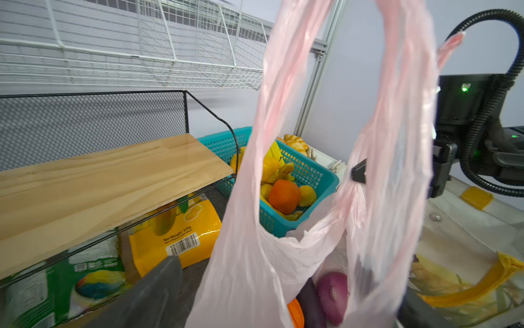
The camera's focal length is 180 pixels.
<question>Sweeping across the picture rightward, which of the purple onion at pixel (332, 285) or the yellow packet at pixel (188, 240) gets touched first?</question>
<answer>the yellow packet</answer>
<question>Pushing the yellow packet at pixel (188, 240) over toward the purple onion at pixel (332, 285): left or right, camera view?</question>
<answer>right</answer>
